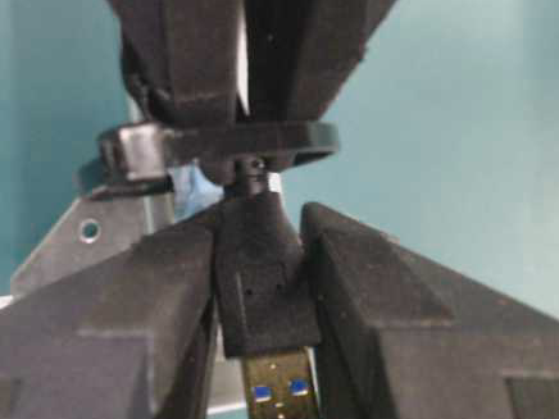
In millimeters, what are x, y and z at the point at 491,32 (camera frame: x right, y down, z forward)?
(58, -48, 224)

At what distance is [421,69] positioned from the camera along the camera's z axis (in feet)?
0.72

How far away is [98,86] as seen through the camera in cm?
20.2

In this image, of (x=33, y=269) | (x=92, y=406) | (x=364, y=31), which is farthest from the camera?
(x=33, y=269)

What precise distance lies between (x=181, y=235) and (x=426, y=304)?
0.136 feet

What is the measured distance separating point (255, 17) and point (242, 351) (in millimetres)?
46

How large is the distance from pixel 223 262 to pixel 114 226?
65 mm

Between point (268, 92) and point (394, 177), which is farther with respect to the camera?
point (394, 177)

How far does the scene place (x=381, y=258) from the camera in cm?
10.7

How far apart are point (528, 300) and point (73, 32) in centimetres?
13.9

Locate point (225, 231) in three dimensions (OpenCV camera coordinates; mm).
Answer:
(-8, 3, 119)

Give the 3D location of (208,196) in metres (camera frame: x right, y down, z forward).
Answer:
(-0.014, -0.002, 0.158)

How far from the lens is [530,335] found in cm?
8.6

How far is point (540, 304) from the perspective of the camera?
22.4 centimetres

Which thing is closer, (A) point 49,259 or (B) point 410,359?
(B) point 410,359

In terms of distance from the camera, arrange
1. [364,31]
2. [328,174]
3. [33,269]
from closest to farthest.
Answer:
[364,31] < [33,269] < [328,174]

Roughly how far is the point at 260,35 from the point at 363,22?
1.9cm

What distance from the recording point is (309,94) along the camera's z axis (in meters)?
0.10

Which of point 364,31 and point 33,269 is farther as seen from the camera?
point 33,269

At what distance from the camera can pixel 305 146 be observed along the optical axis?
10.5cm

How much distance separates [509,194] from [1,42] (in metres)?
0.14

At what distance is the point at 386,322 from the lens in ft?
0.28

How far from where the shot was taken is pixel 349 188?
214mm
